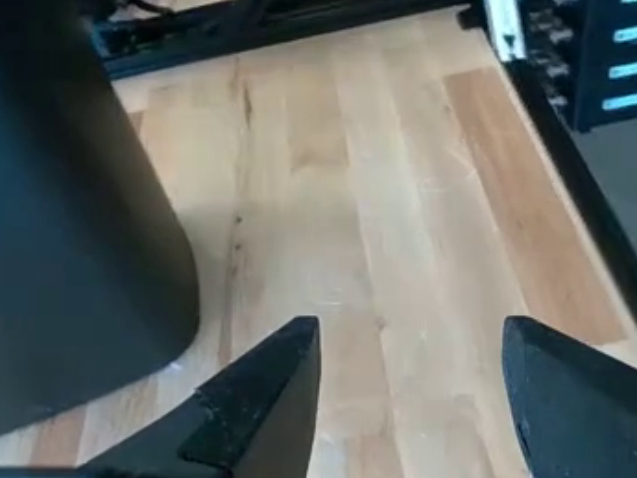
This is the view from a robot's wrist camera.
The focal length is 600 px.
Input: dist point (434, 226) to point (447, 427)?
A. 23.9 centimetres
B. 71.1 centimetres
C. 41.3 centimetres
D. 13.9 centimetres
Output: D
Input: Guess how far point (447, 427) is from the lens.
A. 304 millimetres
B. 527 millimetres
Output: A
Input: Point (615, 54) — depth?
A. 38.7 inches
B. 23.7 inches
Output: B
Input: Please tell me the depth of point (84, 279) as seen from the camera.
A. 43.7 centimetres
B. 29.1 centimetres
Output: B
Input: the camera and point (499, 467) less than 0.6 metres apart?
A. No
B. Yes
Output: B
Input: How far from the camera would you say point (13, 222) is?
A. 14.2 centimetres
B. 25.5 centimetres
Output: B
